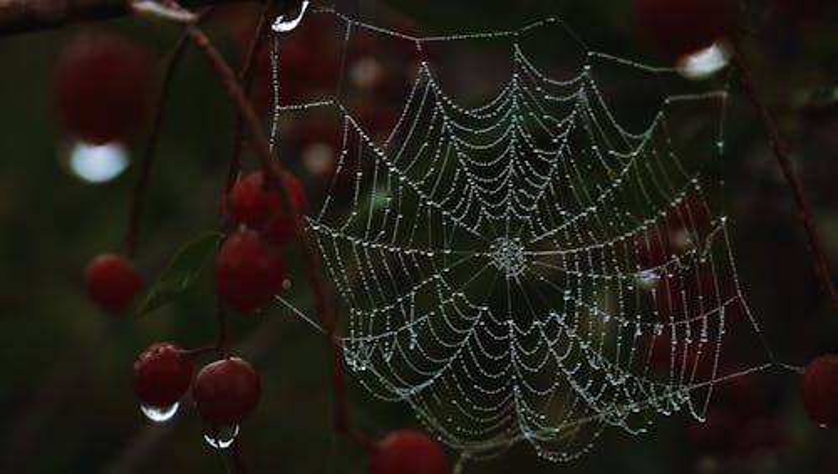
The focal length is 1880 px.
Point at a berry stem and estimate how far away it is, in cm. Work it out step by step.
Pixel: (297, 226)
Edge pixels: (193, 22), (371, 448)
Apparent span = sqrt((371 - 193)^2 + (448 - 22)^2) = 462 px
Physical span: about 5.0 cm
Distance = focal length * physical span / apparent span = 1880 * 5.0 / 462 = 20.3 cm
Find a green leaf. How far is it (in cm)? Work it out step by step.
Pixel: (180, 272)
Edge pixels: (139, 315), (217, 233)
Apparent span = sqrt((217 - 139)^2 + (315 - 233)^2) = 113 px
Physical span: about 1.5 cm
Distance = focal length * physical span / apparent span = 1880 * 1.5 / 113 = 25.0 cm
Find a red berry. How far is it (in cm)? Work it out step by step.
Pixel: (103, 87)
Edge pixels: (99, 34), (108, 141)
Apparent span = sqrt((108 - 99)^2 + (141 - 34)^2) = 107 px
Physical span: about 1.1 cm
Distance = focal length * physical span / apparent span = 1880 * 1.1 / 107 = 19.3 cm
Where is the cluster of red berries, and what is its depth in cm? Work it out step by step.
Pixel: (257, 242)
Edge pixels: (237, 310), (284, 173)
Apparent span = sqrt((284 - 237)^2 + (310 - 173)^2) = 145 px
Physical span: about 1.8 cm
Distance = focal length * physical span / apparent span = 1880 * 1.8 / 145 = 23.3 cm
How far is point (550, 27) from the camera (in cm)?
35.1
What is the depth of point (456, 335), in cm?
36.7
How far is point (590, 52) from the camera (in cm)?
36.0
